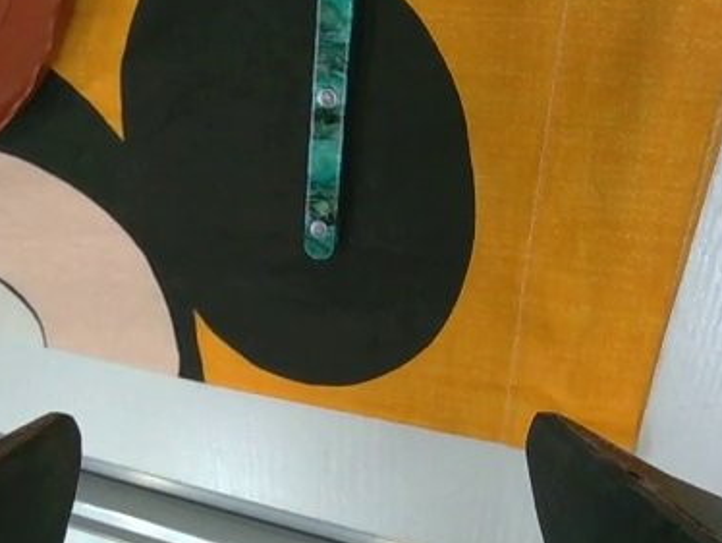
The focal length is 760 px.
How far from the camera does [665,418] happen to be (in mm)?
262

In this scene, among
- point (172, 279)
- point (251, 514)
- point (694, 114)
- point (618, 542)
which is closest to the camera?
point (618, 542)

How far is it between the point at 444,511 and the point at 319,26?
0.627 feet

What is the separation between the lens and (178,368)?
12.49 inches

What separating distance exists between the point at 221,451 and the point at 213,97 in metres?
0.155

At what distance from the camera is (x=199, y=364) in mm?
313

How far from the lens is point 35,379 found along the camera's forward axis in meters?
0.351

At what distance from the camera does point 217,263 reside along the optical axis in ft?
0.961

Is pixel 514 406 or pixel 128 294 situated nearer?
pixel 514 406

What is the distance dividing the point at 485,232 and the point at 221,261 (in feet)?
0.337

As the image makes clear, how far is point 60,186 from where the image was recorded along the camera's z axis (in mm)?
304

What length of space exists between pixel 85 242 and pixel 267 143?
0.097 meters

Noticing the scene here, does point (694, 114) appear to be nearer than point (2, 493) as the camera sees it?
No

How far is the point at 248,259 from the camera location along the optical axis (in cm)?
28.8

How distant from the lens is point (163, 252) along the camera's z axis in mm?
299

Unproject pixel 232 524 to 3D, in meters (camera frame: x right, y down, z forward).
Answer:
(-0.061, 0.120, 0.350)

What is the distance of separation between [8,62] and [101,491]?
8.18 inches

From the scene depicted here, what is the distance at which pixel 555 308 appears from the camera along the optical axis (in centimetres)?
25.6

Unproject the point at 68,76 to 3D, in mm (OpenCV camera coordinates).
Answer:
(-111, -74, 285)

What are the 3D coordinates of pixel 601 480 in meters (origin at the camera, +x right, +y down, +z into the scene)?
(0.036, 0.031, 0.113)

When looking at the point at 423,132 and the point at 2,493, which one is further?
the point at 423,132

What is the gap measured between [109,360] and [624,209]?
0.220m

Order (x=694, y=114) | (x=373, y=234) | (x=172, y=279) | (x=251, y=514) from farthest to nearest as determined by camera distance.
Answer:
(x=251, y=514)
(x=172, y=279)
(x=373, y=234)
(x=694, y=114)
